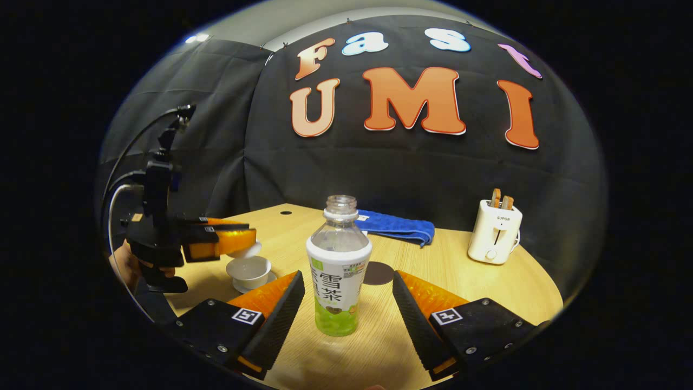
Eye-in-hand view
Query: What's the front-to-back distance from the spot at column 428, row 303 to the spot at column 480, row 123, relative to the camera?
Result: 264 millimetres
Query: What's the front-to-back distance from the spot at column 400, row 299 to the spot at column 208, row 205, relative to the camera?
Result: 749 millimetres
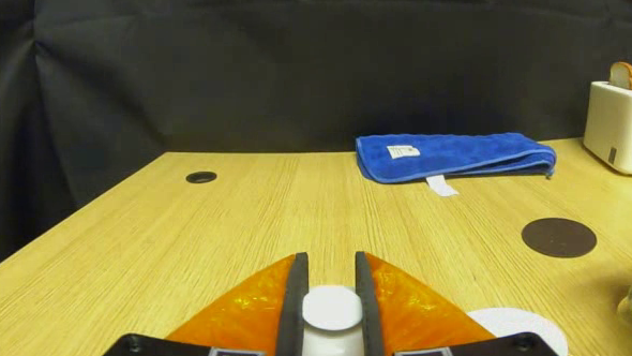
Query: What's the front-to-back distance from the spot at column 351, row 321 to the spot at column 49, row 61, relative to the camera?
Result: 435 millimetres
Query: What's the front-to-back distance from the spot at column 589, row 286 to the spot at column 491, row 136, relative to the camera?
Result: 369 millimetres
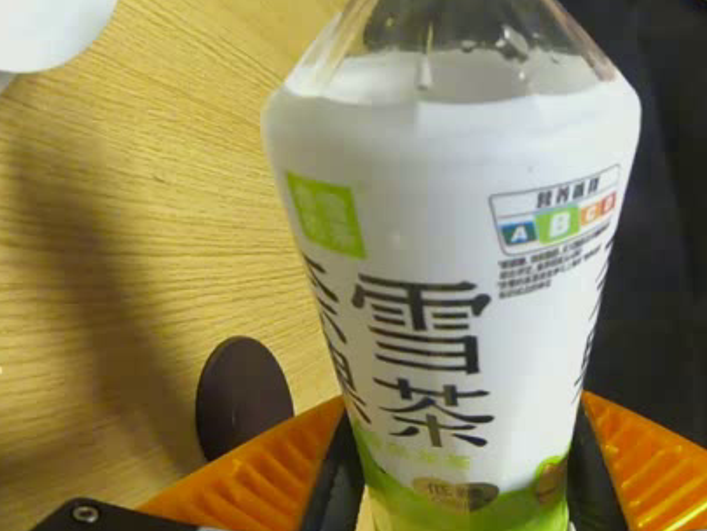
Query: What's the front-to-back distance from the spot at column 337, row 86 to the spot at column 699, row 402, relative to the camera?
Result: 355 millimetres
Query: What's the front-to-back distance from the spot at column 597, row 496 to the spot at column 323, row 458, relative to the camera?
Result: 23 millimetres
